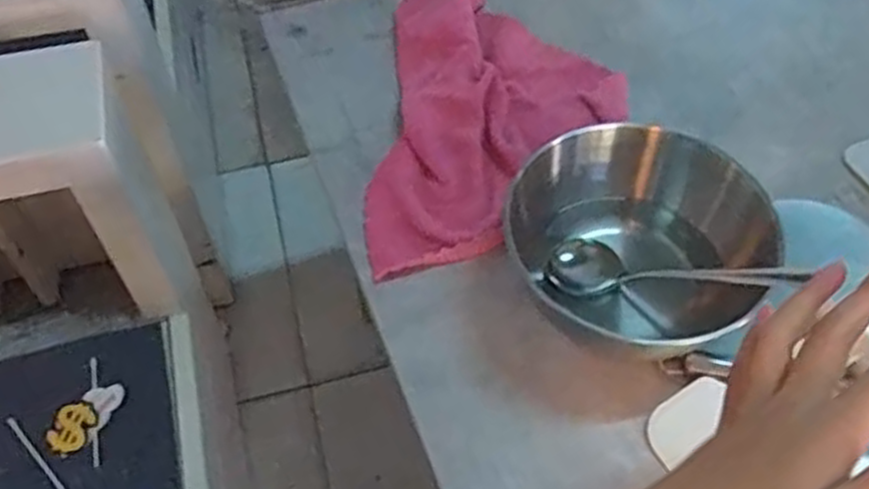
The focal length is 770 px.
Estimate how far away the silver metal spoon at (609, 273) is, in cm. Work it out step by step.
Opposite edges: (543, 271), (815, 271)
Real size parallel to the image plane: about 16.8 cm
Apparent size = 815 - 543 = 272 px
Depth = focal length * real size / apparent size = 770 * 16.8 / 272 = 47.6 cm
